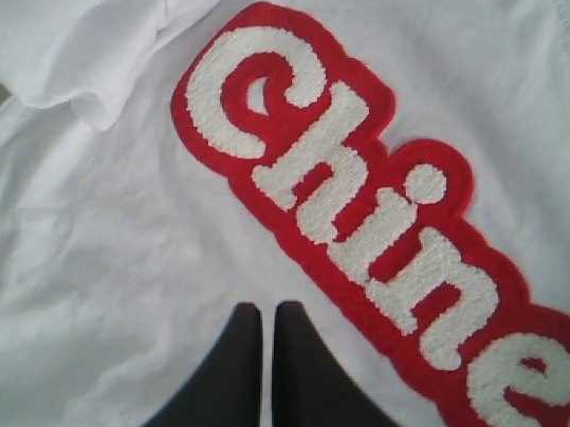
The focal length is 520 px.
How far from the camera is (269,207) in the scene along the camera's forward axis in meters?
0.250

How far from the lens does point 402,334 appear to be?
23.2 centimetres

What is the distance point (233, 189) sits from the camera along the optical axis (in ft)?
0.834

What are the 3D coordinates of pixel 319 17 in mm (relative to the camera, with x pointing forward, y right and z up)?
(255, 17, 96)

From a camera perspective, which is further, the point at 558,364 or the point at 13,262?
the point at 13,262

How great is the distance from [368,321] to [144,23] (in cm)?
18.1

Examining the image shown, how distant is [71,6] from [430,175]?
197 millimetres

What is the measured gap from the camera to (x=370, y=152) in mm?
243

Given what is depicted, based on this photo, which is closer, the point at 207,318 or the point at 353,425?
the point at 353,425

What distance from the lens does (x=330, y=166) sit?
0.246 m

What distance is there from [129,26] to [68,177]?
8.4 centimetres

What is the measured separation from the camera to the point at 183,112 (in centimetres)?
26.2

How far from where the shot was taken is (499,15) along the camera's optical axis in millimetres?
236

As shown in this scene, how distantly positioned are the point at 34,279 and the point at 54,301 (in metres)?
0.017

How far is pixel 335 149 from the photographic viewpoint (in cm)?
24.7

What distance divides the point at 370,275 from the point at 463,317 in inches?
1.66

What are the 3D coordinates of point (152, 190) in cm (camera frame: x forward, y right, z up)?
(26.3, -6.7, 1.2)

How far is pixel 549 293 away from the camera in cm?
22.2

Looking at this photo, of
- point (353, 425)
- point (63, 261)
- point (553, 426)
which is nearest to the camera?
point (353, 425)

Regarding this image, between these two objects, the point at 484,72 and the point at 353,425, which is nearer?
the point at 353,425

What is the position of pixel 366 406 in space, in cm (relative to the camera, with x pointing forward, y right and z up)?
(7.8, 1.2, -2.8)

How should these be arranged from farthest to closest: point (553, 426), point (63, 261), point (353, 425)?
point (63, 261) → point (553, 426) → point (353, 425)
